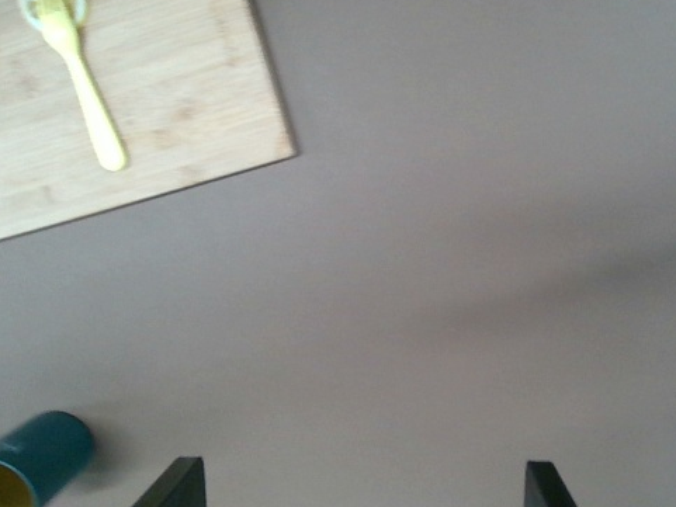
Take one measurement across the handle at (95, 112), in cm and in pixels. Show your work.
Actual size ≈ 10.2 cm
Opposite edges: (75, 55), (117, 170)
Apparent size = √((117 − 75)² + (170 − 55)²) = 122 px
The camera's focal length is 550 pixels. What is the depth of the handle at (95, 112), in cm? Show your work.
Distance from the camera = focal length × actual size ÷ apparent size = 550 × 10.2 ÷ 122 = 46.0 cm
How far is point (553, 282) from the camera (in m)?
0.53
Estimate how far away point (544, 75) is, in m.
0.49
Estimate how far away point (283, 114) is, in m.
0.49
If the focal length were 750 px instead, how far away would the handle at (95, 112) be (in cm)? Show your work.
Distance from the camera = focal length × actual size ÷ apparent size = 750 × 10.2 ÷ 122 = 62.7 cm
